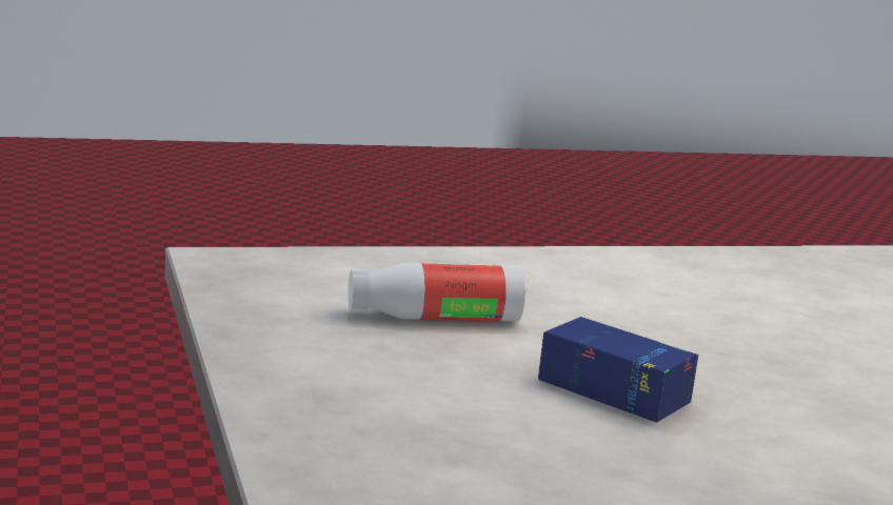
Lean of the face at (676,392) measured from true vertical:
0 deg
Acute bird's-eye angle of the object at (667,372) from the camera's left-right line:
37 deg
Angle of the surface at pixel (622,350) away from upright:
90 deg
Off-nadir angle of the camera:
73 deg
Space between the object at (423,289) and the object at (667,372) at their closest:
0.07 meters
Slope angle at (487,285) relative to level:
55 deg
